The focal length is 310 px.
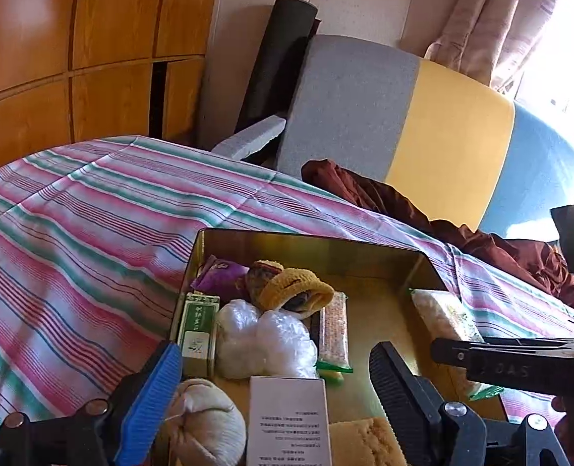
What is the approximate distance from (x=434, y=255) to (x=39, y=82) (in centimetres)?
93.7

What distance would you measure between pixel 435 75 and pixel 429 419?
1.085m

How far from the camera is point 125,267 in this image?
0.318 meters

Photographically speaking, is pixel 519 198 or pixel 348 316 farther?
pixel 519 198

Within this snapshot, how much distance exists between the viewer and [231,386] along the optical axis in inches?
9.09

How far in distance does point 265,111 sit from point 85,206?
2.720 feet

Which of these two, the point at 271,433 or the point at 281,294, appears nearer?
the point at 271,433

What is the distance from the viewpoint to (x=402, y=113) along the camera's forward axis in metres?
0.910

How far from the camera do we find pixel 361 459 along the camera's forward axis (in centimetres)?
16.0

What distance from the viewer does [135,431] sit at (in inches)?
2.58

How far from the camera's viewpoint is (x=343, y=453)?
0.535ft

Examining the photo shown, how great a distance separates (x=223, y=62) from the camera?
1230 mm

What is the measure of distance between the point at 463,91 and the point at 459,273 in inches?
29.32

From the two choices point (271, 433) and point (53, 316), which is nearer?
point (271, 433)

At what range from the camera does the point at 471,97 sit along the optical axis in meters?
0.838

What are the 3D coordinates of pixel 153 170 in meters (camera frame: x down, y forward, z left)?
(-0.119, 0.524, 0.243)

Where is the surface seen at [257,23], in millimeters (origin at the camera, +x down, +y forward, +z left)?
(-904, 1108, 112)
